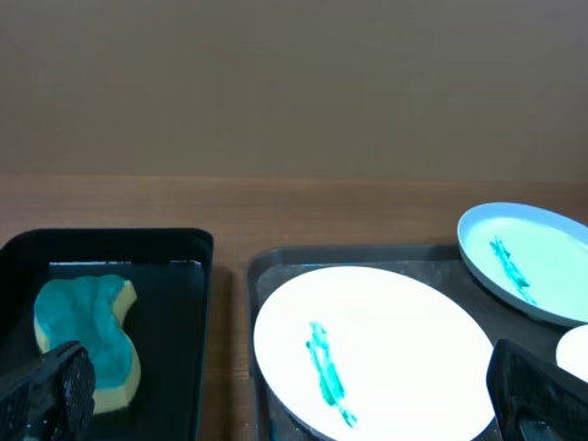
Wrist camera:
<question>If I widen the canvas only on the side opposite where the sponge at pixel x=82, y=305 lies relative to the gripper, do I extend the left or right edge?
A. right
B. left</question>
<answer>A</answer>
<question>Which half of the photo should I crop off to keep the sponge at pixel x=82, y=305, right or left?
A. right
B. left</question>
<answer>A</answer>
